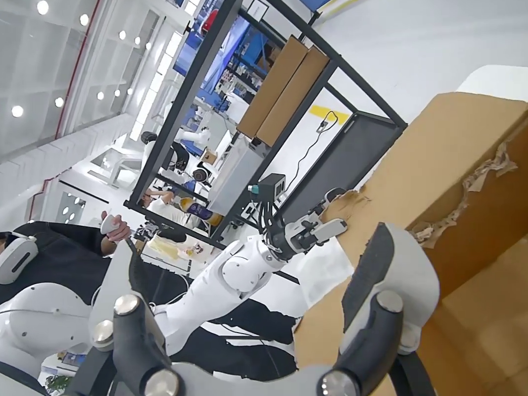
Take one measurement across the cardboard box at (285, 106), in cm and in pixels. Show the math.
Actual size ~ 31.3 cm
Edge pixels: (263, 142), (321, 52)
Size in the image = sqrt((321 - 263)**2 + (142 - 52)**2) = 107 px
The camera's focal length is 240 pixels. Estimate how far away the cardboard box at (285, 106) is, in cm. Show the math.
Distance = focal length * actual size / size in the image = 240 * 31.3 / 107 = 70.2 cm
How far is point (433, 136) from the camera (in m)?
0.26
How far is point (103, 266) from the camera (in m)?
0.79
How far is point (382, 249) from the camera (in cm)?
8.8
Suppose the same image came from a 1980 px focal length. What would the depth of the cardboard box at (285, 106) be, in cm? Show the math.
Distance = focal length * actual size / size in the image = 1980 * 31.3 / 107 = 579.2 cm
